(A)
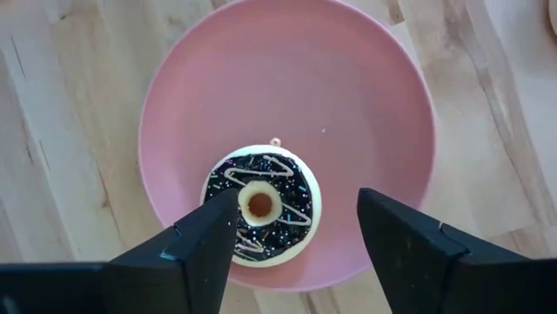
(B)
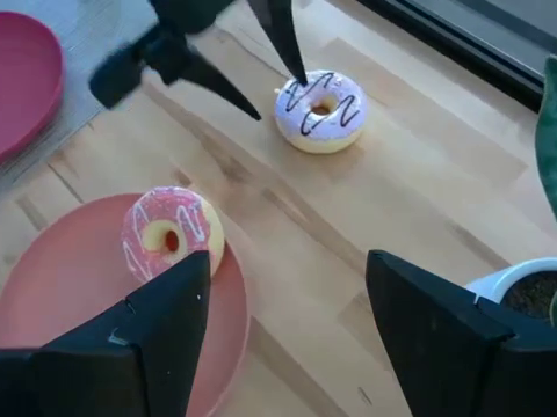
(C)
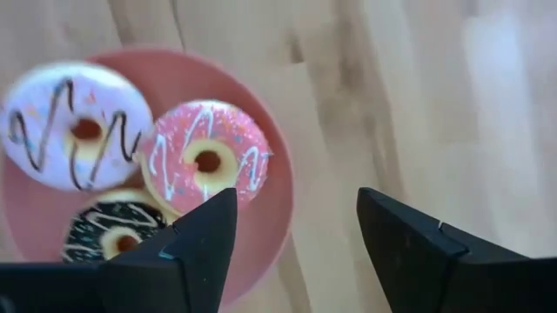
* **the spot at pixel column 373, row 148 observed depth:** 23.3 centimeters.
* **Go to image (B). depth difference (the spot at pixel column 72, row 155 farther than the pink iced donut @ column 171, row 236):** 7.3 centimeters.
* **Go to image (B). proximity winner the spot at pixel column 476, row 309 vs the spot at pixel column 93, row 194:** The spot at pixel column 476, row 309.
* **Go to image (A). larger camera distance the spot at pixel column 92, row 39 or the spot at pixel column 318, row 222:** The spot at pixel column 92, row 39.
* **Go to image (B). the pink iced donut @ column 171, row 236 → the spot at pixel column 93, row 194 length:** 11.3 centimeters.
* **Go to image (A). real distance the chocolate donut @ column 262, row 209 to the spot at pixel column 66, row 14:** 22.4 centimeters.
